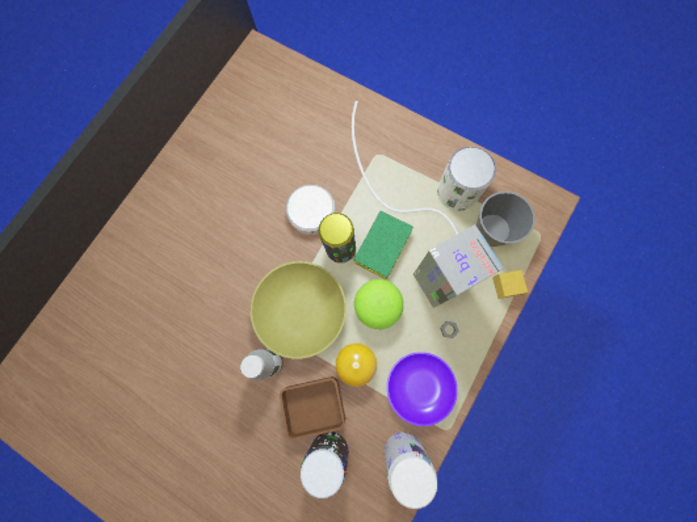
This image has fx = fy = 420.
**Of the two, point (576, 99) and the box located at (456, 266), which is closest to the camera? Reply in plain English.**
When point (576, 99) and the box located at (456, 266) are compared by distance to the camera, the closer is the box located at (456, 266).

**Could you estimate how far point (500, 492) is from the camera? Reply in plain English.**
Point (500, 492) is at a depth of 1.383 metres.

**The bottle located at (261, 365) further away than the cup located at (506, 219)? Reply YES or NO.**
NO

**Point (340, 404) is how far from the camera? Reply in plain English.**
The z-distance from the camera to point (340, 404) is 0.667 metres.

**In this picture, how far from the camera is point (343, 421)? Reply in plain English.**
From where the picture was taken, point (343, 421) is about 0.662 metres away.

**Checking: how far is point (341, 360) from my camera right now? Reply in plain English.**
Seen from the camera, point (341, 360) lies at a depth of 0.660 metres.

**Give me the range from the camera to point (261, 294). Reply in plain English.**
Point (261, 294) has a depth from the camera of 0.708 metres.

